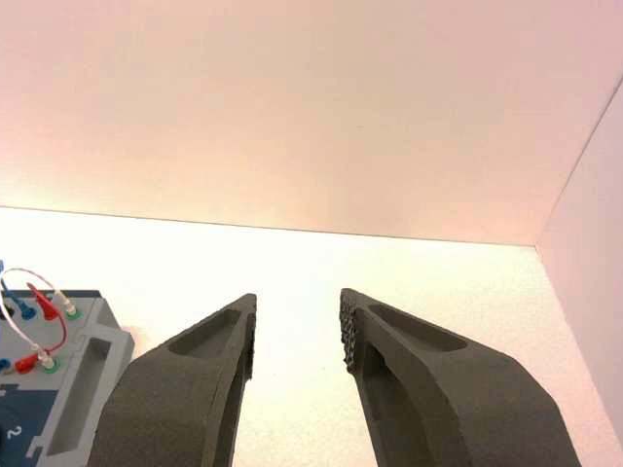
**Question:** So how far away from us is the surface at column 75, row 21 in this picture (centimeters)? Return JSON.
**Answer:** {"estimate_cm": 40.1}

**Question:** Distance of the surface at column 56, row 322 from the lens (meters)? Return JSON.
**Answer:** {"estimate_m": 0.382}

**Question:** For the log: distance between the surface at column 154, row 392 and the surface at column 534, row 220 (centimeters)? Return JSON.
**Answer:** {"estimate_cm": 57.0}

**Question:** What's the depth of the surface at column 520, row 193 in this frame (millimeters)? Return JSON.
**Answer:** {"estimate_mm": 522}

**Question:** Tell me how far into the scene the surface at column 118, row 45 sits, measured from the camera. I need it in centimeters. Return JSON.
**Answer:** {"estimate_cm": 41.5}

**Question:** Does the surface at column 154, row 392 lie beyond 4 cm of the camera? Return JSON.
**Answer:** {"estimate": true}

